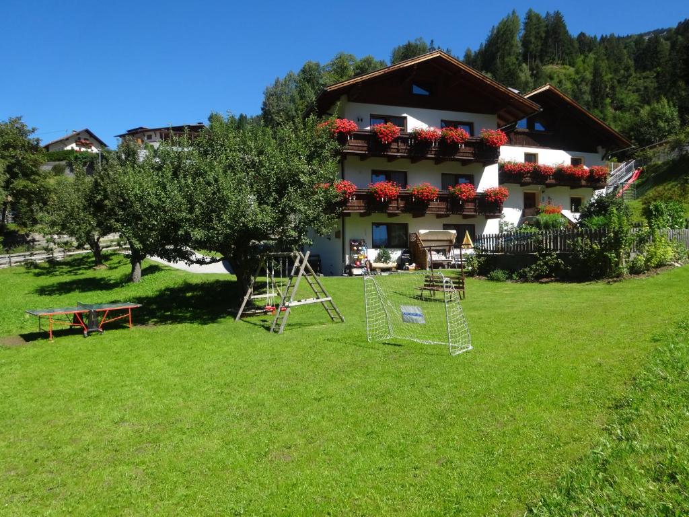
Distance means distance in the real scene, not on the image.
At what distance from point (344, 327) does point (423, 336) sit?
2245mm

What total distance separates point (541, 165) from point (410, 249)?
11.8m

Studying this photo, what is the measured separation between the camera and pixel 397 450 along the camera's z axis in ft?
15.0

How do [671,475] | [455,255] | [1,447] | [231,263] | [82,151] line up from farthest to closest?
[82,151] → [455,255] → [231,263] → [1,447] → [671,475]

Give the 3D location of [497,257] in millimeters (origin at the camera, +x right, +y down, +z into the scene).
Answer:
(7132, -47, 21453)

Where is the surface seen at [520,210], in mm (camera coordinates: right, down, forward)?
(12396, -3389, 32438)

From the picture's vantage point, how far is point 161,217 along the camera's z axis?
12203 mm

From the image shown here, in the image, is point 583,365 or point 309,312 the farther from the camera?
point 309,312

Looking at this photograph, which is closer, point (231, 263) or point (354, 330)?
point (354, 330)

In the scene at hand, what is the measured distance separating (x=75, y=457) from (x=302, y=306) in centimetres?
1092

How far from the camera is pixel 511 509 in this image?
350 centimetres

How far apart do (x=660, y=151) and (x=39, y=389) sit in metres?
52.5

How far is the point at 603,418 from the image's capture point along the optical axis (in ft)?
15.6

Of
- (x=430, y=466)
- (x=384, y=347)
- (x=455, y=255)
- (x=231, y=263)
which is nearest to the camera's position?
(x=430, y=466)

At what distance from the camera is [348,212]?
82.7ft

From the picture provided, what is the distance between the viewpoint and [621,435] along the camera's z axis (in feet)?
14.1

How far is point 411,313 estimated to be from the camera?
348 inches

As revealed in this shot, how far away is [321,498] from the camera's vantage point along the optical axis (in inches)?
151

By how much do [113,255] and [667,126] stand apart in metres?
61.8

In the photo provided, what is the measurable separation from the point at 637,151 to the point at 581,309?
169 ft

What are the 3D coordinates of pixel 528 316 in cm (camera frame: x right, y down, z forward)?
(446, 141, 1116)

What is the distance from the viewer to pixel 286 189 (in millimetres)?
12922

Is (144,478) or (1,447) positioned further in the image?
(1,447)
